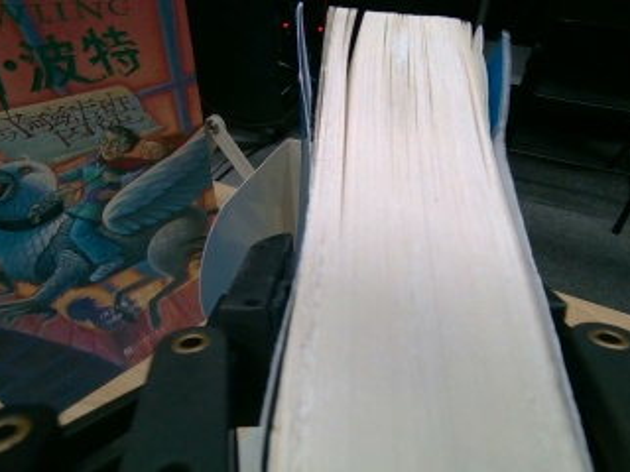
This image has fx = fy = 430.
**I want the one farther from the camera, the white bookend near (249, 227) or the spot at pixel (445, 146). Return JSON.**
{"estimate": "white bookend near (249, 227)"}

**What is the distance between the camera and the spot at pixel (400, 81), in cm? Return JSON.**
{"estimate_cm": 11.5}

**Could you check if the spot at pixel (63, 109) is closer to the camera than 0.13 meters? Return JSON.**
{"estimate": false}

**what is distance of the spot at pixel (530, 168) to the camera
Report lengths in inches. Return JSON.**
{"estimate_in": 66.5}

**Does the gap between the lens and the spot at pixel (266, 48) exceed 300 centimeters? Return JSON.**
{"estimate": false}

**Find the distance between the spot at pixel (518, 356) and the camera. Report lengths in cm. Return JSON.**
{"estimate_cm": 6.5}

